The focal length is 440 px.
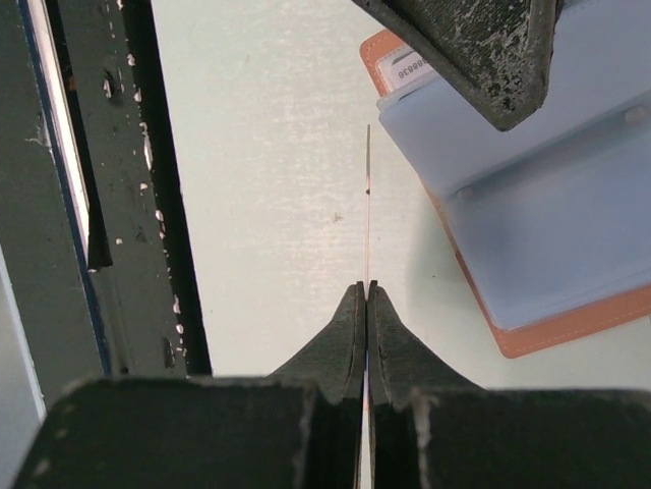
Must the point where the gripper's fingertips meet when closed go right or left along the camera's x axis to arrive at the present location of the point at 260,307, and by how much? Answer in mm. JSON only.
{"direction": "left", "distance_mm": 49}

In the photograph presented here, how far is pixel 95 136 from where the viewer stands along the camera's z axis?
0.831ft

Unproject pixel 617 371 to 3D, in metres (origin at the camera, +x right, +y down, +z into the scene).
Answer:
(0.134, 0.058, 0.187)

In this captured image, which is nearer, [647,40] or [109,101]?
[647,40]

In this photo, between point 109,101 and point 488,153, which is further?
point 109,101

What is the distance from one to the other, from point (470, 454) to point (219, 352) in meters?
0.25

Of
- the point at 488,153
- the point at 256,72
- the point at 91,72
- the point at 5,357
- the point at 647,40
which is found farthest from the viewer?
the point at 5,357

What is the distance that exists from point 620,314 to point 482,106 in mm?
140

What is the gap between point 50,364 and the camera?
30.4 centimetres

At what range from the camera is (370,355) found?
0.09m

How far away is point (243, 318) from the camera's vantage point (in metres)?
0.25

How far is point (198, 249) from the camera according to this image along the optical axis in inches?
9.82

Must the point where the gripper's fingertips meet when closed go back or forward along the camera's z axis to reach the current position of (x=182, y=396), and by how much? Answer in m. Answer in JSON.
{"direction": "back", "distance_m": 0.116}

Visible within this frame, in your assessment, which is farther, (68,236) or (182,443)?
(68,236)

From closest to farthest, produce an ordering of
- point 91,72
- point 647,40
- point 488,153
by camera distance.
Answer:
point 647,40 < point 488,153 < point 91,72

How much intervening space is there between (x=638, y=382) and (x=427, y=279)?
10.6cm

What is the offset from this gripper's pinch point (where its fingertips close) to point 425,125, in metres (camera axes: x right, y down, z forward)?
(0.021, -0.058, 0.002)

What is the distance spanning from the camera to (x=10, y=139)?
0.883 feet

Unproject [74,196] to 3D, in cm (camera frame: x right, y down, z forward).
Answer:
(-14.3, -2.8, 26.7)

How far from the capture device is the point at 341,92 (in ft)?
0.66

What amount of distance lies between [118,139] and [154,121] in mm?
24

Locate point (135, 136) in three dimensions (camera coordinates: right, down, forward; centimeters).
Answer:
(-10.0, -5.8, 24.5)

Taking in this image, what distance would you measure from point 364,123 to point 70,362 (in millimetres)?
242

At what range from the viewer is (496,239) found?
0.18 meters

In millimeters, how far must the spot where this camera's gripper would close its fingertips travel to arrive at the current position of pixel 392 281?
69

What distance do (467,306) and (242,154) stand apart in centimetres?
13.5

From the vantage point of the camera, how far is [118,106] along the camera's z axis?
244 mm
